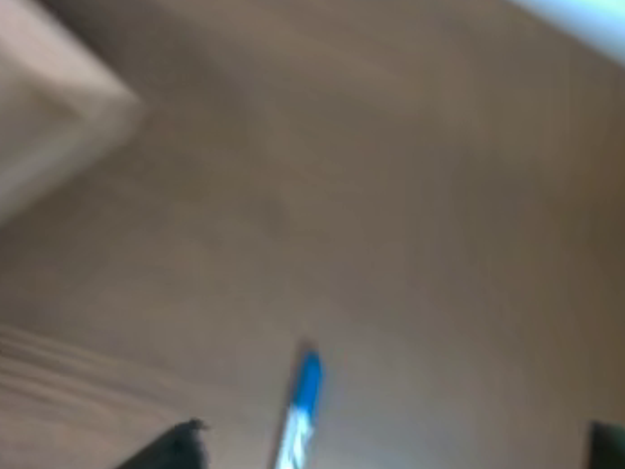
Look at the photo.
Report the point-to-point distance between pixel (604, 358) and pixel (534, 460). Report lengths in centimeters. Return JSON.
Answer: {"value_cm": 10.7}
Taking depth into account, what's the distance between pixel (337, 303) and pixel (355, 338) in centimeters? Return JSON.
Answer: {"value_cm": 2.9}
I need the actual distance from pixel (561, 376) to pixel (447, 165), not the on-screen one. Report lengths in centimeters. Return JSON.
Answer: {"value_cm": 20.0}
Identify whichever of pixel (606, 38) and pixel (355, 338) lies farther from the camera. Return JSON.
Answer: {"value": "pixel (606, 38)"}
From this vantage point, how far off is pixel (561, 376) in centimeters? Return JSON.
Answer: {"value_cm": 46.1}
